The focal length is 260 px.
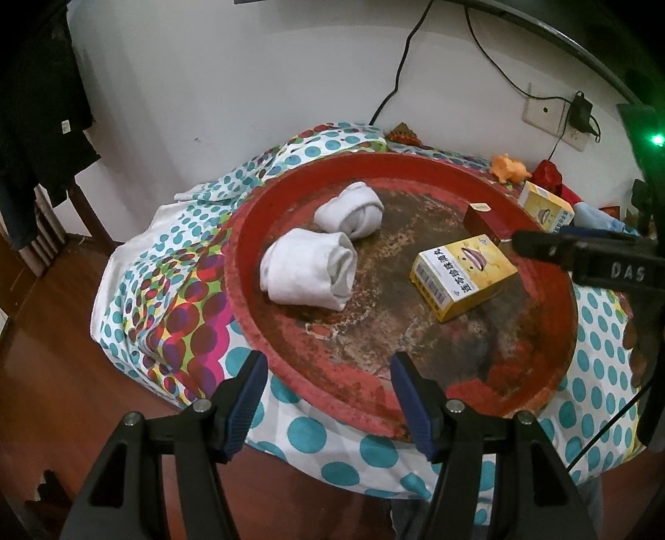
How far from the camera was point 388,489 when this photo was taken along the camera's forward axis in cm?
12.2

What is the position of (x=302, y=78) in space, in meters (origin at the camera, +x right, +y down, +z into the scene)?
(-0.050, -0.410, 0.376)

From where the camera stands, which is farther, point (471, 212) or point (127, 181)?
point (127, 181)

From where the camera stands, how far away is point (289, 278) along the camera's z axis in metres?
0.168

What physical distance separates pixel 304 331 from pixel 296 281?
42mm

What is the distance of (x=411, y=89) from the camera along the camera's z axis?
346 mm

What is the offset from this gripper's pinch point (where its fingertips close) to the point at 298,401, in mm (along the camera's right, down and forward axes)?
(-19, 40, 24)

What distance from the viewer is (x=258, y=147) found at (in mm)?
528

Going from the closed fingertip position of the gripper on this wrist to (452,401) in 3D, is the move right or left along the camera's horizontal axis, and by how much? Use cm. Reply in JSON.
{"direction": "right", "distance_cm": 4.3}

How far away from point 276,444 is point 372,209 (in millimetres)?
201

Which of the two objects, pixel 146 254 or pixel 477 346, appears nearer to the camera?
pixel 477 346

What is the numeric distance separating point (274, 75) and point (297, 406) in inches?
22.09

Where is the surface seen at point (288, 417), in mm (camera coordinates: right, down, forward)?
(-25, 84, 148)

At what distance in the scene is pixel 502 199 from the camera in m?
0.251

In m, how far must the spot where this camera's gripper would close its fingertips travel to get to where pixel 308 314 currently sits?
0.069

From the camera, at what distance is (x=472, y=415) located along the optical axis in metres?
0.065

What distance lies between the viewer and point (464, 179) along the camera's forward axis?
0.282m

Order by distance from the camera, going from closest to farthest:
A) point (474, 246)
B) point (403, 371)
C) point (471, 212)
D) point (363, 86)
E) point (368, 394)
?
point (403, 371), point (368, 394), point (474, 246), point (471, 212), point (363, 86)

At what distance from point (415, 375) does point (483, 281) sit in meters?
0.127

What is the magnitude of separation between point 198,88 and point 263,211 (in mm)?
498

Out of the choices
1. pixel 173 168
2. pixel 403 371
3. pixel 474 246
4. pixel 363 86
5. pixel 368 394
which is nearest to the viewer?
pixel 403 371

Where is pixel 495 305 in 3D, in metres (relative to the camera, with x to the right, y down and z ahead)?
(0.152, 0.018, 0.196)

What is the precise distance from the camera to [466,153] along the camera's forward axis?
406 millimetres

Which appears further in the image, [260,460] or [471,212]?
[260,460]

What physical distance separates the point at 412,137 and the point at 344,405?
0.474m

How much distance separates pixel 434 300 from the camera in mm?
188

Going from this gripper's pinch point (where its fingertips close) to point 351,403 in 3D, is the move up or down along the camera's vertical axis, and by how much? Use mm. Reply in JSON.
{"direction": "down", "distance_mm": 41}
